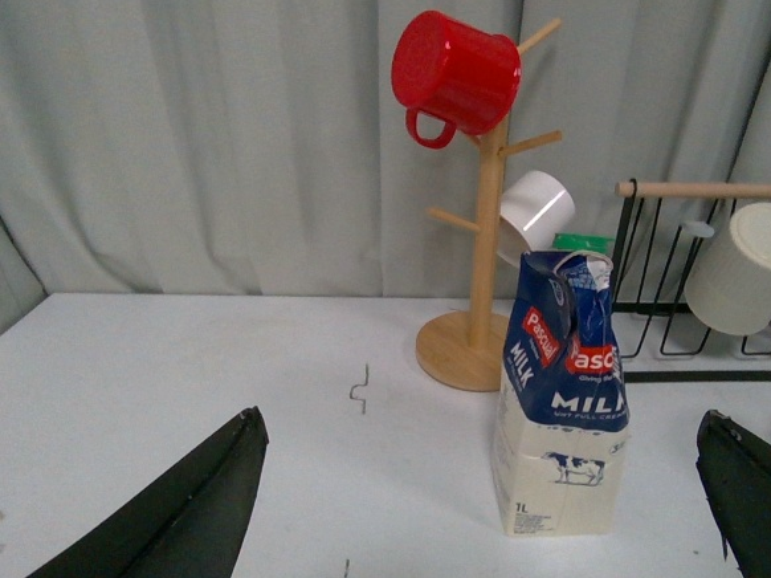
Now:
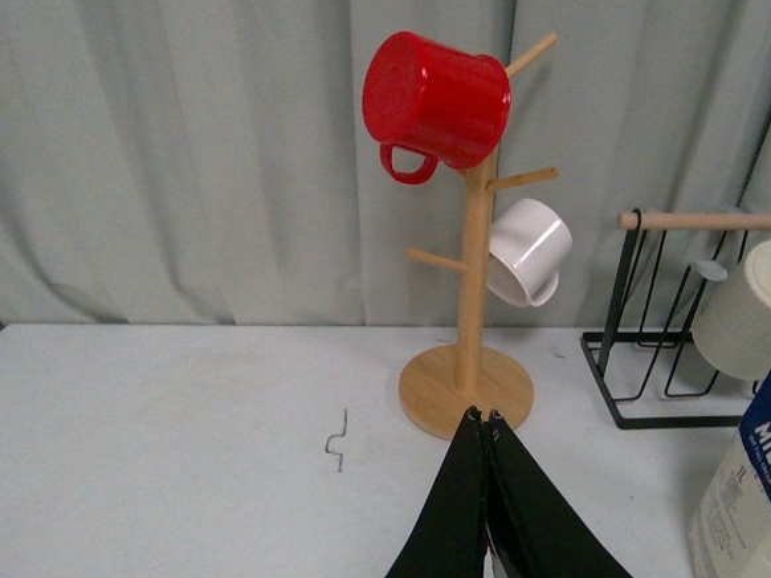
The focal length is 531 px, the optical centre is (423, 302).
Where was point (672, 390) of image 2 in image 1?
[666, 349]
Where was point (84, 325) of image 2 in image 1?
[122, 294]
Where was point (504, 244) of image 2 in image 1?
[513, 209]
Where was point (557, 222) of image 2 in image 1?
[561, 191]
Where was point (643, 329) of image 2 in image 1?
[640, 299]
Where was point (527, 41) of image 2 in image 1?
[535, 26]
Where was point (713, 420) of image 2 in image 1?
[704, 375]
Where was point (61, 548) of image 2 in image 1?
[118, 470]
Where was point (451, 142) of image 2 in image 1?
[468, 108]
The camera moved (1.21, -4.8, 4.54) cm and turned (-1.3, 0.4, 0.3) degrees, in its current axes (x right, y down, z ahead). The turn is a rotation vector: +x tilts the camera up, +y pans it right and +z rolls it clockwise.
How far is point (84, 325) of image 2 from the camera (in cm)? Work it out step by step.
Same point in image 1: (122, 294)
Lens distortion: small
Corrected for the turn = (122, 294) rotated by (1.3, -0.4, -0.3) degrees = (117, 283)
Parallax in y = 283 - 325 = -42 px
Pixels from centre = 283 - 302 = -19 px
Depth = (focal length * move down - pixels from centre * move ahead) / parallax = (531 * (-4.8) - (-19) * 4.54) / (-42) = (-2548.8 - (-86.26)) / (-42) = -2462.54 / (-42) = 58.6 cm
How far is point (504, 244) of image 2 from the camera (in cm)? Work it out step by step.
Same point in image 1: (513, 209)
Lens distortion: small
Corrected for the turn = (513, 209) rotated by (1.3, -0.4, -0.3) degrees = (509, 196)
Parallax in y = 196 - 244 = -48 px
Pixels from centre = 196 - 302 = -106 px
Depth = (focal length * move down - pixels from centre * move ahead) / parallax = (531 * (-4.8) - (-106) * 4.54) / (-48) = (-2548.8 - (-481.24)) / (-48) = -2067.56 / (-48) = 43.1 cm
